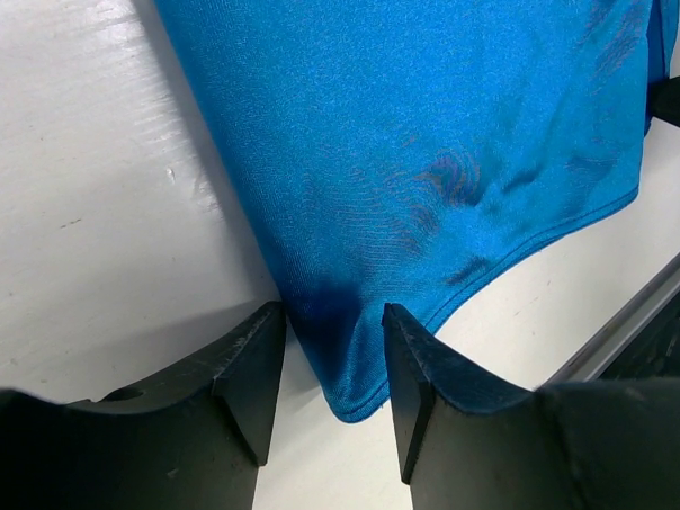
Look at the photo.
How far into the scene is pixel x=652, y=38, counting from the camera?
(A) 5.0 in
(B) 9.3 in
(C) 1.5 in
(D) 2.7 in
B
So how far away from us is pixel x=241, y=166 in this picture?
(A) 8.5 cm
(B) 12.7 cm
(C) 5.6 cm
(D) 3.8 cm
B
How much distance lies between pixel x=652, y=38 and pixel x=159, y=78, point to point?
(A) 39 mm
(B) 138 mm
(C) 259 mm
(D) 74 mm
C
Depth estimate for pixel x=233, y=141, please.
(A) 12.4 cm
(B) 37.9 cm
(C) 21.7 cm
A
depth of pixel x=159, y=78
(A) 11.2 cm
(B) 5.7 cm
A
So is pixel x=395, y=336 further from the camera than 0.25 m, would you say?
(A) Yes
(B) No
B
